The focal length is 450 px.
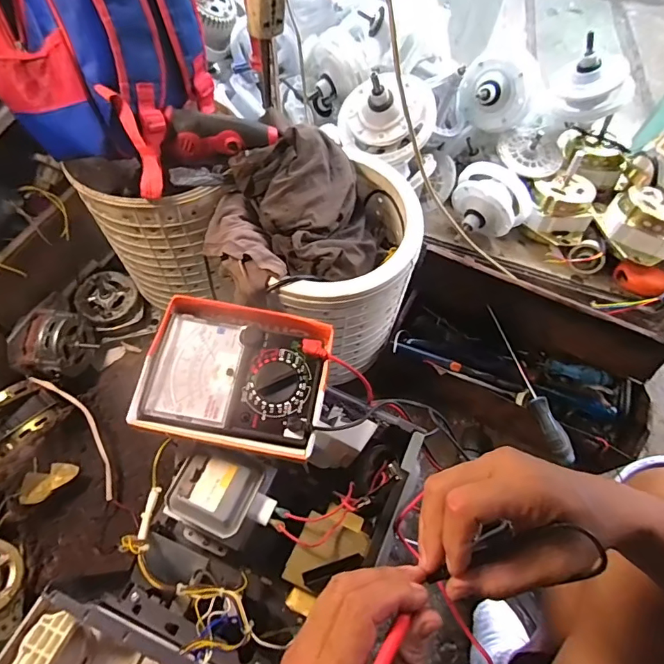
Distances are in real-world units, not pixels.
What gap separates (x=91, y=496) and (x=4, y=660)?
0.46 m

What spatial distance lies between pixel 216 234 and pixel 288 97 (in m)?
0.41

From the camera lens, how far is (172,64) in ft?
1.98

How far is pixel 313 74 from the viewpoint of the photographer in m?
0.93

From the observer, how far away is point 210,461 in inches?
15.81

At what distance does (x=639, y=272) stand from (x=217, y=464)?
0.81 m

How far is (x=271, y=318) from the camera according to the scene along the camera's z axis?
0.44 metres

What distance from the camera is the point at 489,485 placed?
27.4 centimetres

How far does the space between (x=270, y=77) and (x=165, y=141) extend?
19.0 cm

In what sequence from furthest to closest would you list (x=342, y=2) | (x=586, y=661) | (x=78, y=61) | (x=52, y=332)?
(x=342, y=2), (x=52, y=332), (x=78, y=61), (x=586, y=661)

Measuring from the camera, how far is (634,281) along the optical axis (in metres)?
0.82

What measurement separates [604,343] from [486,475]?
0.66 m

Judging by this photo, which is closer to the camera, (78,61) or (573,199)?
(78,61)

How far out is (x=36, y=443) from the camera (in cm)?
70.5

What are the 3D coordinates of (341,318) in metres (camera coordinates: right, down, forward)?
(0.013, -0.019, 0.635)

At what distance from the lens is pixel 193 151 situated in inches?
25.36

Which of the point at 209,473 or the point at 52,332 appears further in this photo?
the point at 52,332

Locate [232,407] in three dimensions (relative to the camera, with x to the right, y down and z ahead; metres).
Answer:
(-0.087, 0.066, 0.398)

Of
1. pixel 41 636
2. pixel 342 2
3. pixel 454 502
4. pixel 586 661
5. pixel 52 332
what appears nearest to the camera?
pixel 454 502

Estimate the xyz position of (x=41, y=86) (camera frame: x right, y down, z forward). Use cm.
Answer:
(-34.5, -29.2, 54.0)

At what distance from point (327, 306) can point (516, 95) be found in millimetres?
577

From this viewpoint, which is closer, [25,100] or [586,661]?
[586,661]

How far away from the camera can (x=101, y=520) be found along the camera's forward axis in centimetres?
77.1
